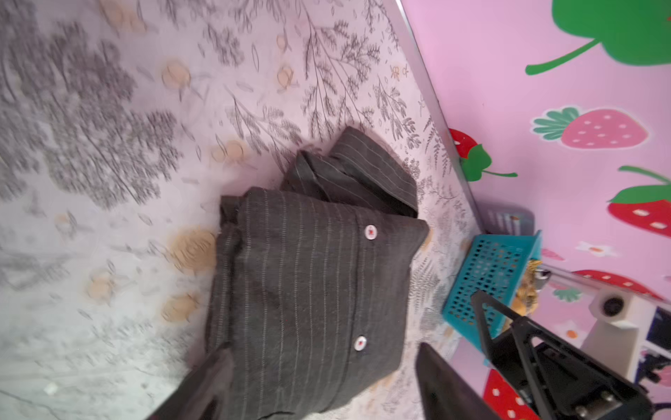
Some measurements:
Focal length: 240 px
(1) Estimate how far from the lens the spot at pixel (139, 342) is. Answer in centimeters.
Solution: 14.1
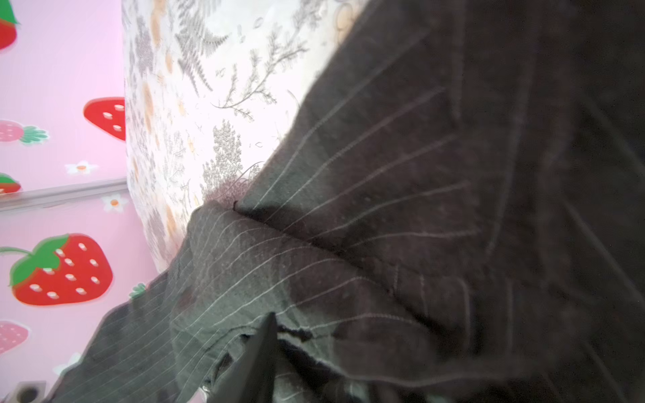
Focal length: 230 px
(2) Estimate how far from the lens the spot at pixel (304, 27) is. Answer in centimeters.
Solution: 10.4
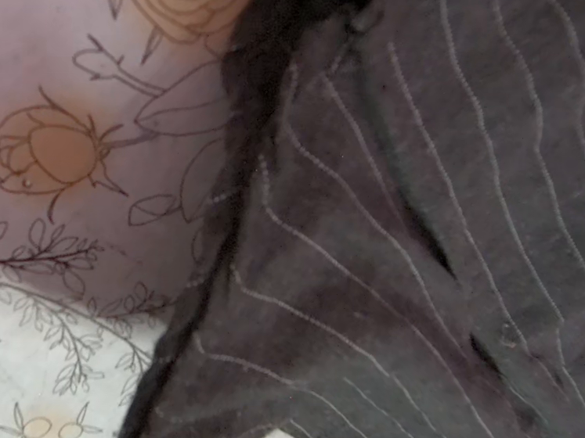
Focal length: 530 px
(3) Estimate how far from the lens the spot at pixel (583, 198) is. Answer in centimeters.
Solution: 14.0
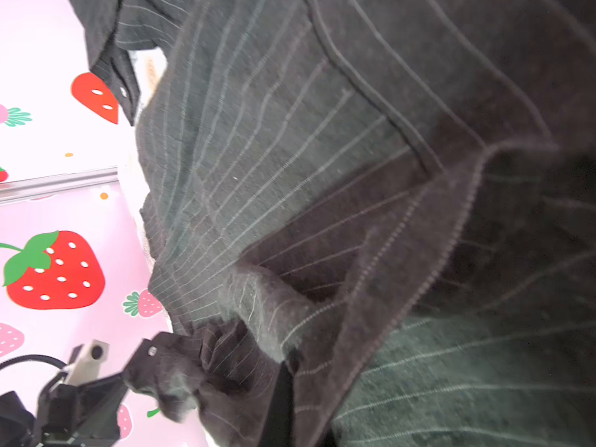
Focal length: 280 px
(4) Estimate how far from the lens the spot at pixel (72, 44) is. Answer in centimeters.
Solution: 38.5
